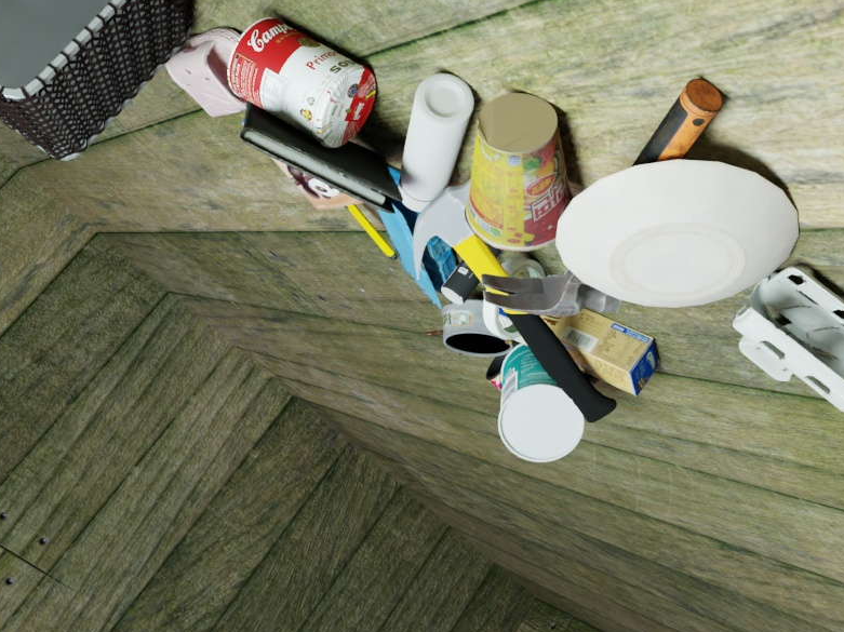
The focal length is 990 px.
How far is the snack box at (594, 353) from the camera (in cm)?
115.8
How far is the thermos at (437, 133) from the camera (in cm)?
97.6
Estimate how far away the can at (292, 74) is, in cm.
97.7
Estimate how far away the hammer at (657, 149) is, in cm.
80.5
